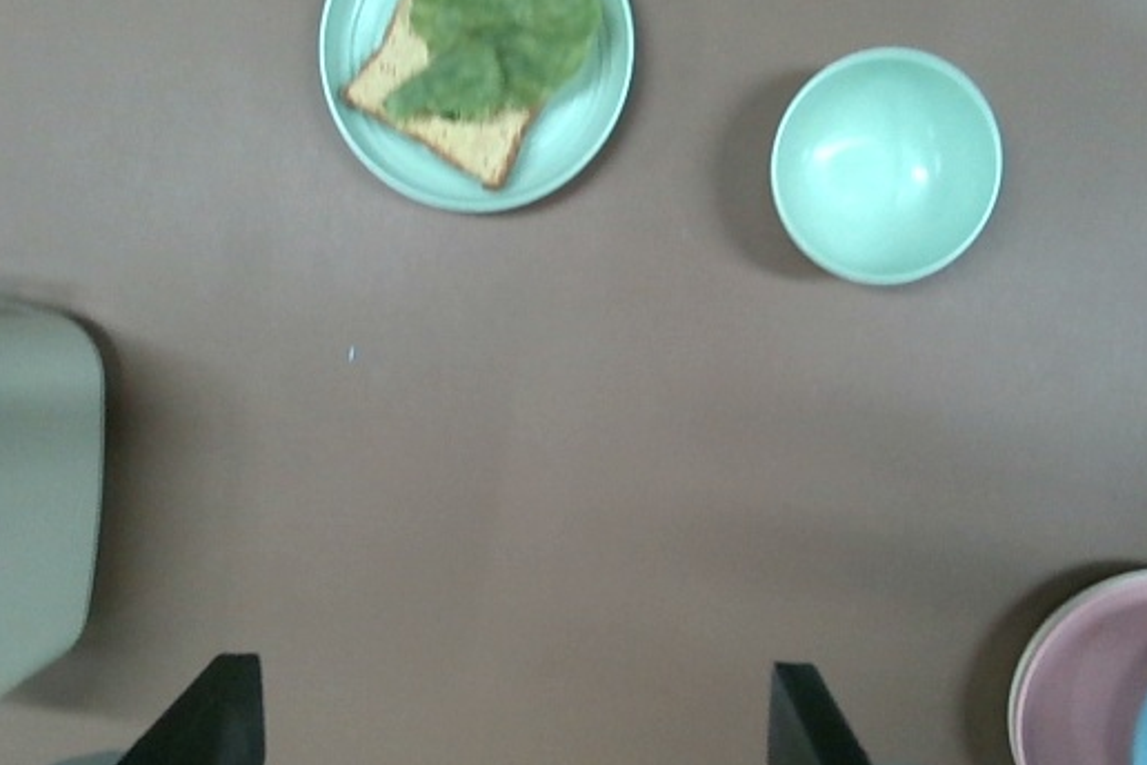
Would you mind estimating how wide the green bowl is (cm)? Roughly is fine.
13
